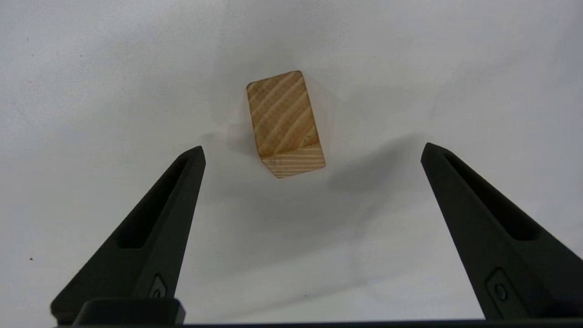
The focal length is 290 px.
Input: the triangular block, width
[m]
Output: 0.025 meters
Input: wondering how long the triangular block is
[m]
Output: 0.045 meters
